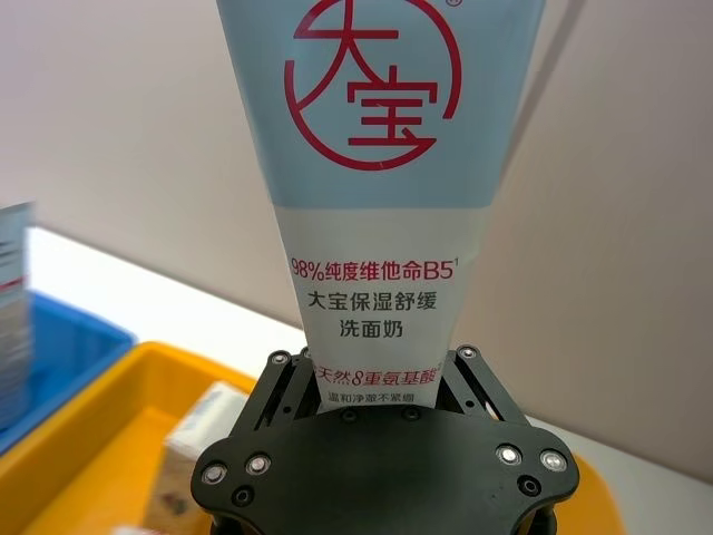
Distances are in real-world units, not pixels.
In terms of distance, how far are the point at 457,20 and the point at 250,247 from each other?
1.649ft

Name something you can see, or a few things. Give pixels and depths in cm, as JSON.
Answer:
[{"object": "light blue tube", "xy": [379, 167], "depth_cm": 8.1}]

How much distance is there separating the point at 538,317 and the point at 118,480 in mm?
438

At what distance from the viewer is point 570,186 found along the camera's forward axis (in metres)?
0.440

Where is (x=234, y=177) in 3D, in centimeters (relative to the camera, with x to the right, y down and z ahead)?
(-14.5, -10.2, 51.1)

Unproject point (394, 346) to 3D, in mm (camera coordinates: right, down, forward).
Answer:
(9, 21, 111)

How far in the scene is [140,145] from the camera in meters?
0.517

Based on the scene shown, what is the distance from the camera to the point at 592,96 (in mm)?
407

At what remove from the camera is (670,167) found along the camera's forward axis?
1.353ft

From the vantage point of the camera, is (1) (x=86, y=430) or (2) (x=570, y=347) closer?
(1) (x=86, y=430)

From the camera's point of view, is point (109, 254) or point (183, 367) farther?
point (109, 254)

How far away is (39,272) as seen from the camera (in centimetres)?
49.2

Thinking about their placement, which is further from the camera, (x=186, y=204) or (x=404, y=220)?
(x=186, y=204)

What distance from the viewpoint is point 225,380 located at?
0.355 meters

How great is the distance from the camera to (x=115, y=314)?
0.476 meters

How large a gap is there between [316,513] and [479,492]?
37 mm

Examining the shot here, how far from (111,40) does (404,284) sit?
0.530 m

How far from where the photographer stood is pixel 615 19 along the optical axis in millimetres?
376
